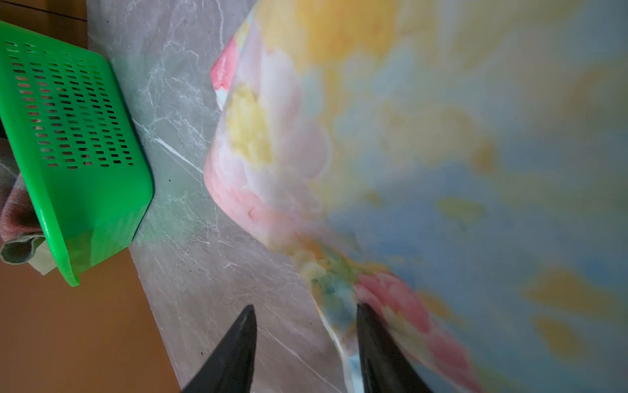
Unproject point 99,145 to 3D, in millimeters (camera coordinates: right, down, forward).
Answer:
(-223, -46, 237)

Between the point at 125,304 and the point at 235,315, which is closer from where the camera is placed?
the point at 235,315

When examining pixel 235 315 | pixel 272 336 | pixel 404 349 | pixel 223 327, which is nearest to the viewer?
pixel 404 349

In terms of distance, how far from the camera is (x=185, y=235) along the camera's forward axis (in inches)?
9.81

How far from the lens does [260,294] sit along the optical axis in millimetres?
171

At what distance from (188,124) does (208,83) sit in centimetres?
4.8

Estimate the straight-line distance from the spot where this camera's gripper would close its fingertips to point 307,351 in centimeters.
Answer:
7.3

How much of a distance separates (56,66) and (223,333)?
322mm

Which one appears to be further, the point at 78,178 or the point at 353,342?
the point at 78,178

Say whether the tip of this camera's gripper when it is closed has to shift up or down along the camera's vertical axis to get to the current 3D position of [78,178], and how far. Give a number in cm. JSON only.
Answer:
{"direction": "up", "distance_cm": 6.1}

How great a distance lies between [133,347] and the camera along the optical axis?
47.0 centimetres

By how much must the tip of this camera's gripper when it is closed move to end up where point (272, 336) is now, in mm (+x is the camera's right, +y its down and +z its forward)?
(-26, 57, 79)

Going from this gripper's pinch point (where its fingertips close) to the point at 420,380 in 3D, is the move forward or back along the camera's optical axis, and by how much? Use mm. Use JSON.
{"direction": "back", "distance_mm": 36}

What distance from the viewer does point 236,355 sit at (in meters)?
0.069

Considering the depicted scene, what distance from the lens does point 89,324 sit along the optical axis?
0.451m

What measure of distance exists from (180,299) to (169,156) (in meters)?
0.206

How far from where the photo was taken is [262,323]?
17.9cm

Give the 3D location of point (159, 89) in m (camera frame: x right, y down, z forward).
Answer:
(-0.139, -0.090, 0.209)

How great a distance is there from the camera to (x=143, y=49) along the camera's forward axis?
8.37 inches

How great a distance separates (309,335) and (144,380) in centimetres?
54.8

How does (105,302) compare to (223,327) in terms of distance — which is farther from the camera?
(105,302)

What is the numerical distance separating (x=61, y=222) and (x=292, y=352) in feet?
0.752

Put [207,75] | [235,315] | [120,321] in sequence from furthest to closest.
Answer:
[120,321]
[235,315]
[207,75]

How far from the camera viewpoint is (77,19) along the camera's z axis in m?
0.345

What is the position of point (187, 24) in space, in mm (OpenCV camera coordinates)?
(-84, -109, 155)

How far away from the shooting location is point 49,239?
7.65 inches

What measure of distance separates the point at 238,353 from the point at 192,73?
0.172m
